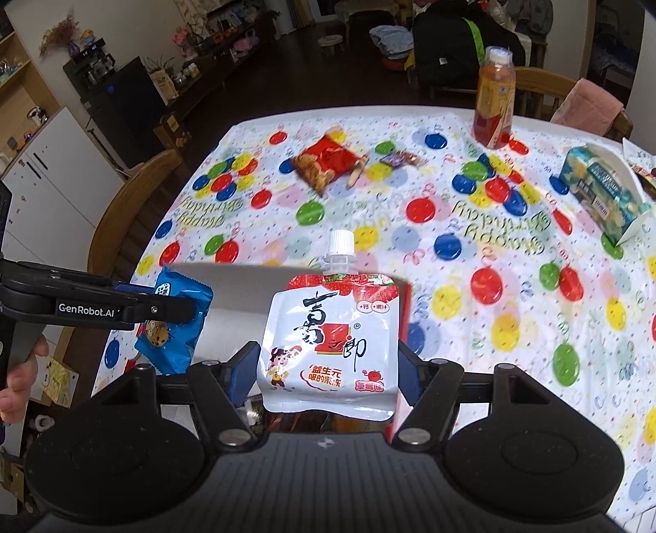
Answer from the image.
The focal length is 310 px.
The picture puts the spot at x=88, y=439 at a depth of 43 mm.
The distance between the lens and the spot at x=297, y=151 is 563 mm.
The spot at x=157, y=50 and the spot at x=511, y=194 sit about 3201 mm from each other.
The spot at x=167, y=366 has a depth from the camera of 205 mm.
